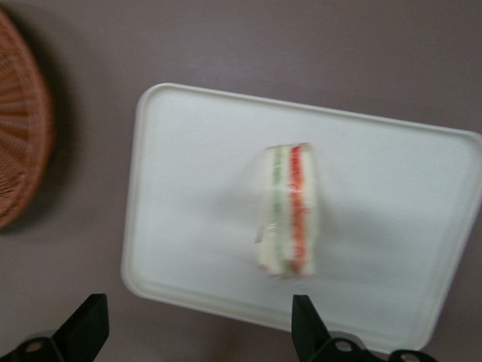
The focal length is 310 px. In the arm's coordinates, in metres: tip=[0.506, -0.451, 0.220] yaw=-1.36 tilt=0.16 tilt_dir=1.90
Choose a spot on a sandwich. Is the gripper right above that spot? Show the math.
Sandwich: pixel (290, 210)
Spot straight below the gripper: (242, 209)
Gap right in the image ≈ 0.055 m
Gap up in the image ≈ 0.007 m
Image right, in the arm's axes = (cos(yaw), sin(yaw)) = (cos(-1.36), sin(-1.36)) = (0.209, -0.978)
Image up, in the arm's axes = (-sin(yaw), cos(yaw)) = (0.978, 0.209)
Move = gap right × image right + gap up × image up = 0.055 × (0.209, -0.978) + 0.007 × (0.978, 0.209) = (0.018, -0.052) m
New position = tip + move = (0.506, -0.451) + (0.018, -0.052) = (0.524, -0.503) m
Length of the move = √(0.018² + (-0.052)²) = 0.055 m
Lined up (within 0.02 m)? 0.055 ≥ 0.02, so no
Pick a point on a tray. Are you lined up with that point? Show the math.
Tray: pixel (192, 162)
Spot straight below the gripper: (242, 209)
Gap right in the image ≈ -0.058 m
Gap up in the image ≈ 0.056 m
Image right, in the arm's axes = (cos(yaw), sin(yaw)) = (cos(-1.36), sin(-1.36)) = (0.209, -0.978)
Image up, in the arm's axes = (-sin(yaw), cos(yaw)) = (0.978, 0.209)
Move = gap right × image right + gap up × image up = -0.058 × (0.209, -0.978) + 0.056 × (0.978, 0.209) = (0.043, 0.068) m
New position = tip + move = (0.506, -0.451) + (0.043, 0.068) = (0.549, -0.383) m
Length of the move = √(0.043² + 0.068²) = 0.080 m
Lined up (within 0.02 m)? 0.080 ≥ 0.02, so no
